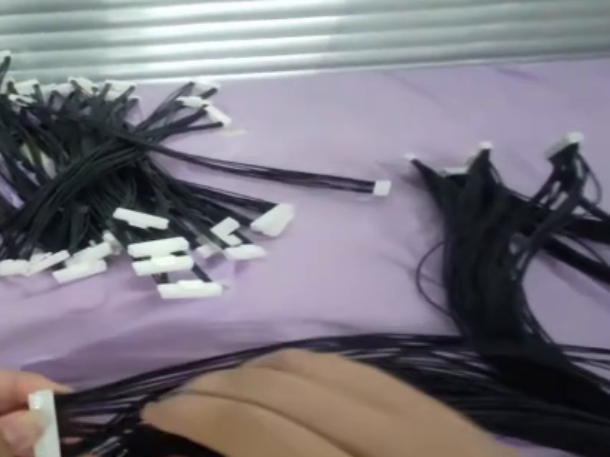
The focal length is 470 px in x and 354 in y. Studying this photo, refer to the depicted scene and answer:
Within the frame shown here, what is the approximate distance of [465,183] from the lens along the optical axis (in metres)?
0.412

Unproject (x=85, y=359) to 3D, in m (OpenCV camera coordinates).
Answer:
(-0.092, 0.082, 0.200)

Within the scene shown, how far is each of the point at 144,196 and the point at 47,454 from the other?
0.223 metres

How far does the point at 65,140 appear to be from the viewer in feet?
1.199

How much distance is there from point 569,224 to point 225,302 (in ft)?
0.761

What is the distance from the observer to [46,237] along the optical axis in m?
0.259

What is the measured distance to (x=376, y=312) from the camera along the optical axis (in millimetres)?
302

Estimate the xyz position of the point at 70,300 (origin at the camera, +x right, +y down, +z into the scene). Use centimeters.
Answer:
(-11.9, 5.3, 24.1)

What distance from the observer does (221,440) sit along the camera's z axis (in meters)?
0.124

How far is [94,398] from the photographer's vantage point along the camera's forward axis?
0.149m

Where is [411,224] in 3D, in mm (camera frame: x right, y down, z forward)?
(61, -2, 378)

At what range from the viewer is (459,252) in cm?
35.3

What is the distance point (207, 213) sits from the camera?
320mm

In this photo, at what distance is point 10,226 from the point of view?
10.32 inches
